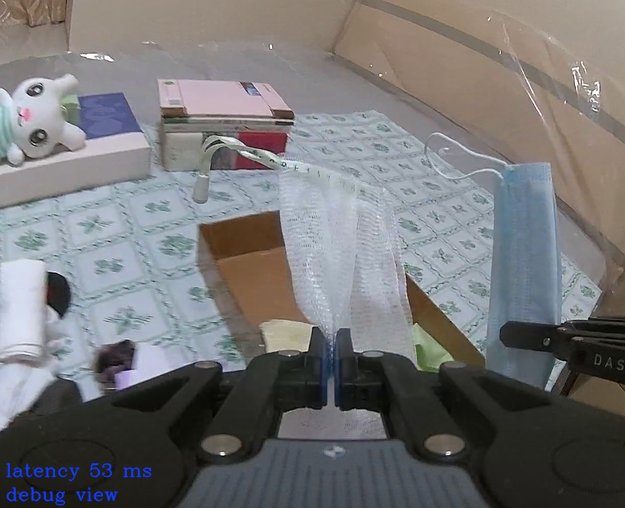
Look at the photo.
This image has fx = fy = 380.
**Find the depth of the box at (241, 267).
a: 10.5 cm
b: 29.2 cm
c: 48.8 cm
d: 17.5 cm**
c

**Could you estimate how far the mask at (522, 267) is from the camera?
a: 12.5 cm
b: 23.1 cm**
b

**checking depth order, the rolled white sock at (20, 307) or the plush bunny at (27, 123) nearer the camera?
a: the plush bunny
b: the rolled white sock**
b

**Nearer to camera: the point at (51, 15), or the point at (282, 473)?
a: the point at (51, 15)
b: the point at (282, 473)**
b

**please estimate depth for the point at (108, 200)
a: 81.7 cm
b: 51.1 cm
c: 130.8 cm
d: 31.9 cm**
b

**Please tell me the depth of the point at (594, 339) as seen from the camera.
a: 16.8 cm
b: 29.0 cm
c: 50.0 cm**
a

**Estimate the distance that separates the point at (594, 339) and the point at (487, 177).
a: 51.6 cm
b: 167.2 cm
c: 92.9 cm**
c

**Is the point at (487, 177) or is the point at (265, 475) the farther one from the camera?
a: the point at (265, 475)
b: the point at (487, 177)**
b

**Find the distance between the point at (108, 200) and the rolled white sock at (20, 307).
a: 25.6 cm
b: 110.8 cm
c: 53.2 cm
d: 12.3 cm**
a

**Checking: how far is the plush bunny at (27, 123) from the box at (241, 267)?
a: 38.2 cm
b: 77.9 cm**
a

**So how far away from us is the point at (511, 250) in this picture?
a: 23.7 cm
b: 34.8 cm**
a

